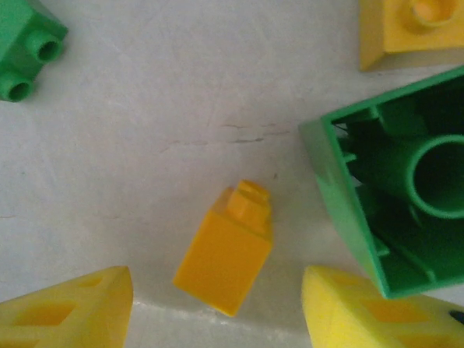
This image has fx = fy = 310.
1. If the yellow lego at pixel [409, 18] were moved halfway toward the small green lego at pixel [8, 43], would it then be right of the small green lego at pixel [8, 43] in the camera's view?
Yes
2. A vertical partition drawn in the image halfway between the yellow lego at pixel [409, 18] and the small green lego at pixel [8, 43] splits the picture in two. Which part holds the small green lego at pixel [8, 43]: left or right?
Left
